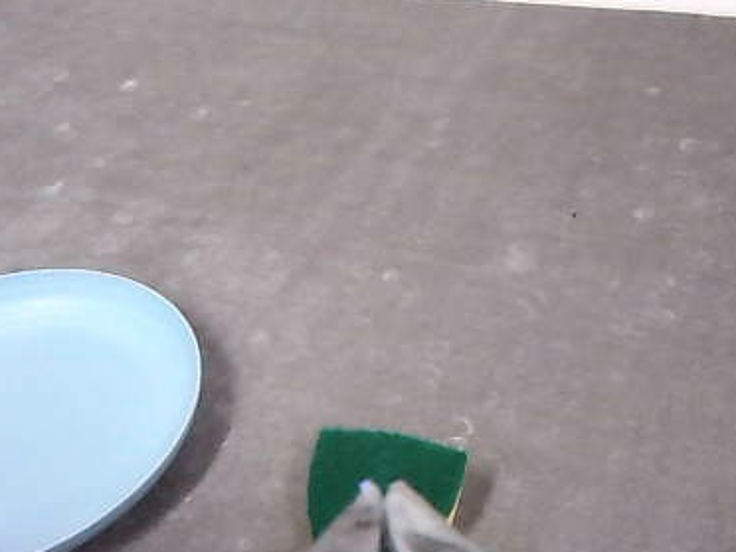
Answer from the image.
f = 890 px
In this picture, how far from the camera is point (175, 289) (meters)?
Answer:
roughly 0.52 m
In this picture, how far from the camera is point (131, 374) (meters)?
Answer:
roughly 0.46 m
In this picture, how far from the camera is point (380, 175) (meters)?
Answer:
roughly 0.60 m
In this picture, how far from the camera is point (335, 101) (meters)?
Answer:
roughly 0.68 m
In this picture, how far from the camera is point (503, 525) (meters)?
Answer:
roughly 0.38 m
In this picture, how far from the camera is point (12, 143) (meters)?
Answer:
roughly 0.67 m
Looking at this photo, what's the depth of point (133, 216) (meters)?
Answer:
roughly 0.58 m
